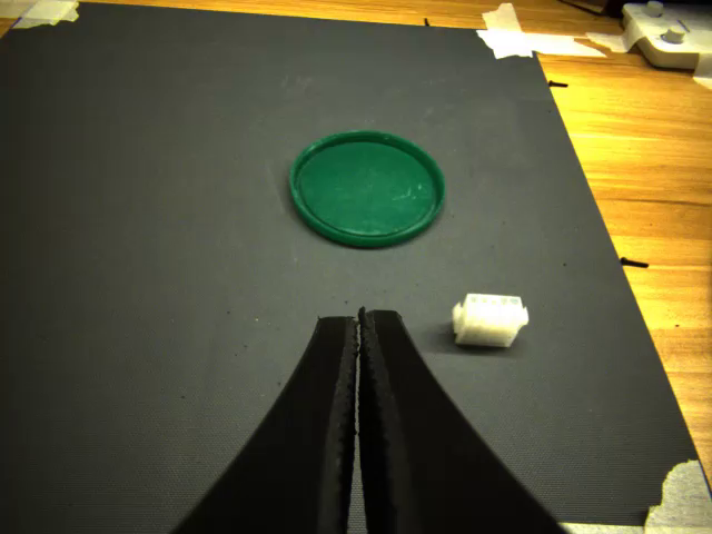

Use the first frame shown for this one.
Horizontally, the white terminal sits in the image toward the right.
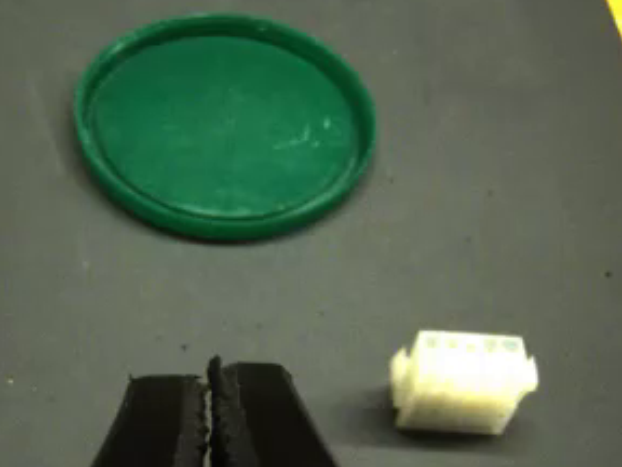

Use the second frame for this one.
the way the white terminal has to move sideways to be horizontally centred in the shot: left.
